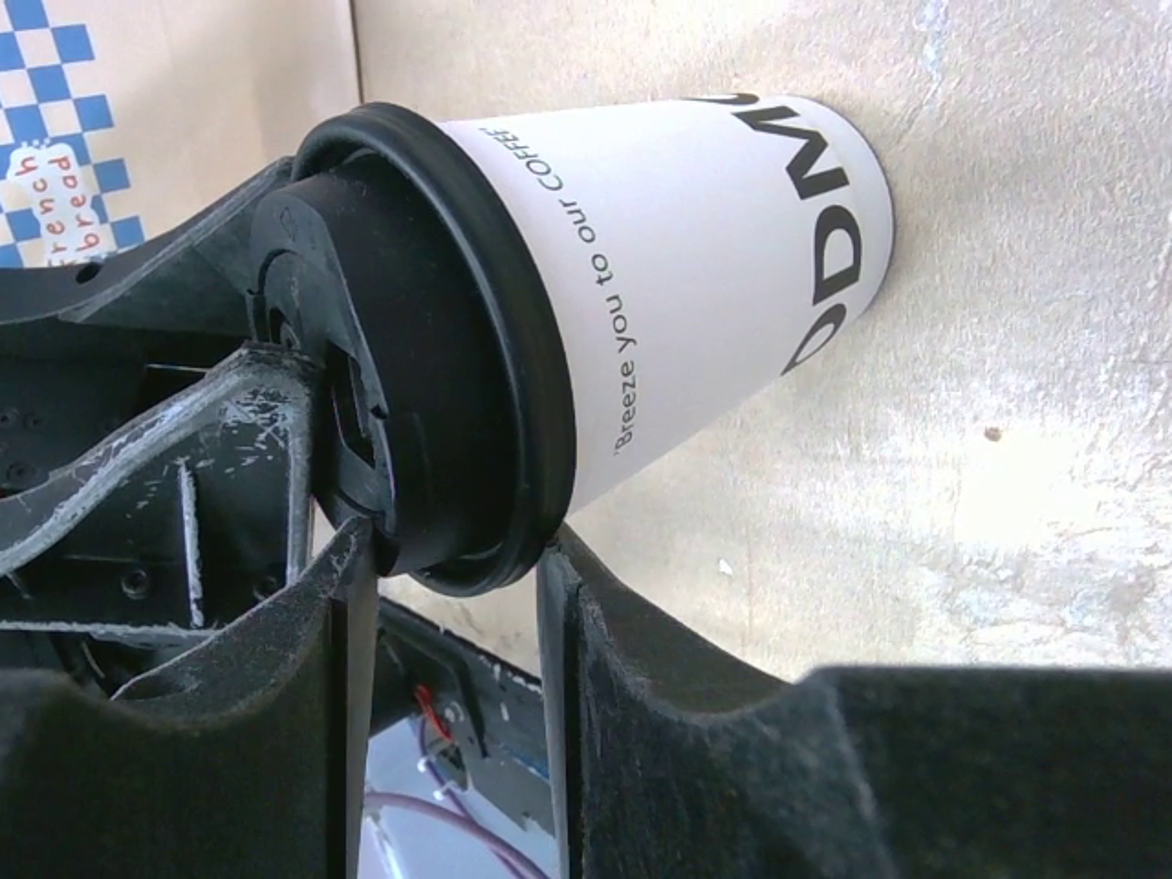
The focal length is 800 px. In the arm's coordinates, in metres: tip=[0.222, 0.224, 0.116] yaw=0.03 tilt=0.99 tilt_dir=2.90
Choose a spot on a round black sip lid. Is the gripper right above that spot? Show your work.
Round black sip lid: at (403, 292)
Going straight down, the gripper lands at: (833, 354)
Offset right in the picture ≈ -0.002 m
Offset up in the picture ≈ 0.051 m
Picture right, in the arm's axes = (cos(yaw), sin(yaw)) = (cos(0.03), sin(0.03)) = (1.000, 0.030)
Picture up, in the arm's axes = (-sin(yaw), cos(yaw)) = (-0.030, 1.000)
Move = offset right × picture right + offset up × picture up = -0.002 × (1.000, 0.030) + 0.051 × (-0.030, 1.000) = (-0.004, 0.051) m
New position = tip + move = (0.222, 0.224) + (-0.004, 0.051) = (0.218, 0.275) m
Length of the move = √((-0.004)² + 0.051²) = 0.051 m
Lined up (within 0.02 m)? 0.051 ≥ 0.02, so no
